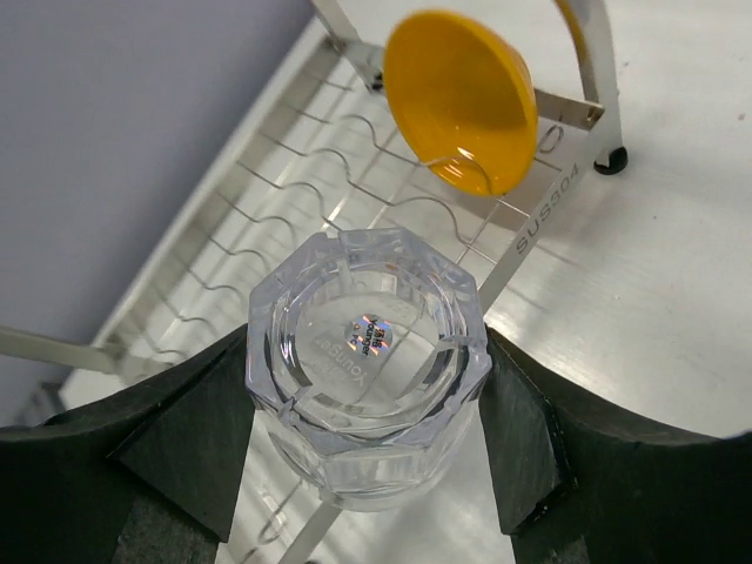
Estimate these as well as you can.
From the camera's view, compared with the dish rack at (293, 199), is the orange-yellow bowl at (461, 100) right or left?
right

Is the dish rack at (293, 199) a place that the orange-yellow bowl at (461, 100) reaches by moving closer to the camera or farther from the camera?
farther

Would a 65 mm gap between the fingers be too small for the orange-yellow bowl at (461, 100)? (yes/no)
Yes

